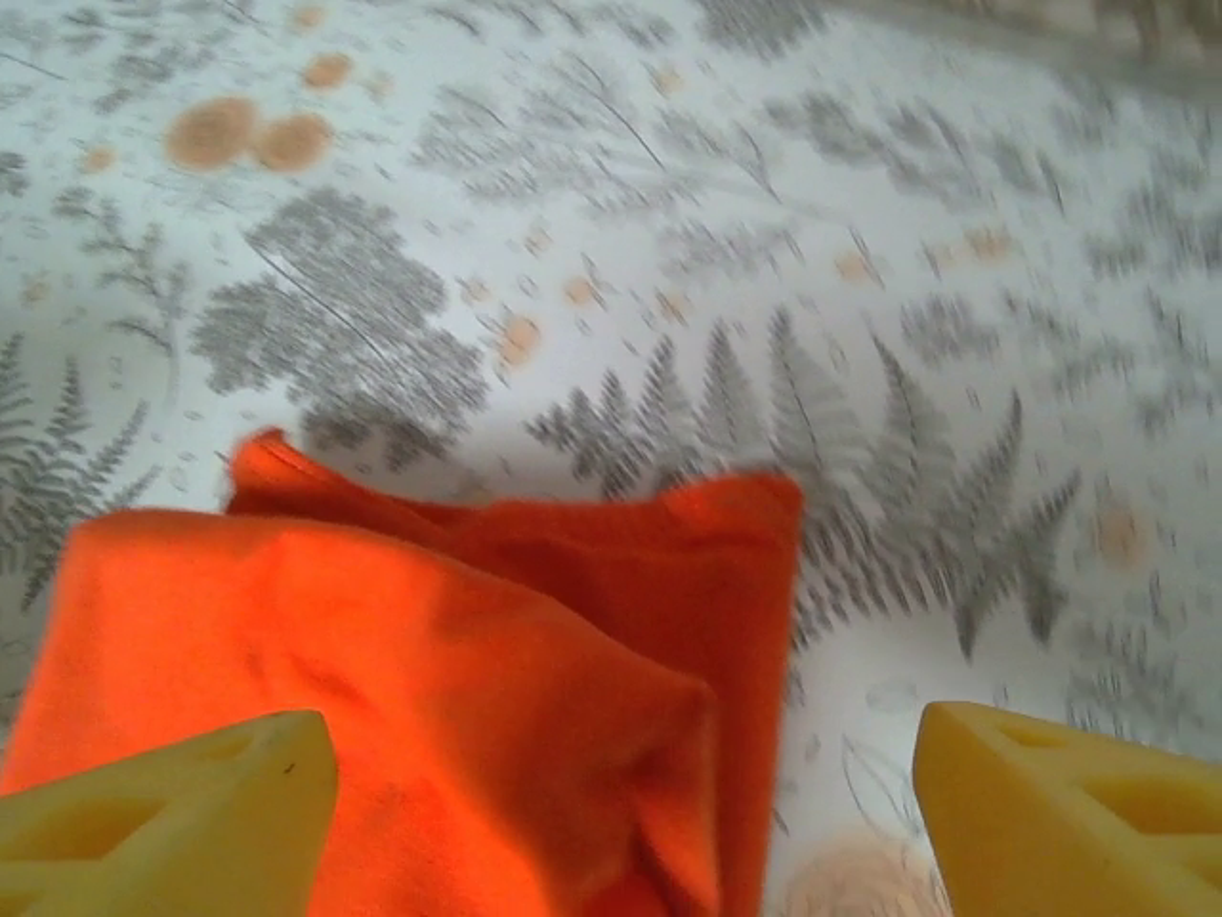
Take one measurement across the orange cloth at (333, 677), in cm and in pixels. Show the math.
True size ≈ 17.5 cm
Edge pixels: (42, 653), (778, 716)
Apparent size = √((778 - 42)² + (716 - 653)²) = 739 px
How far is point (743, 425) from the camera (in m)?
0.224
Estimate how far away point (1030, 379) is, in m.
0.215
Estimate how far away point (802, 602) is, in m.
0.203
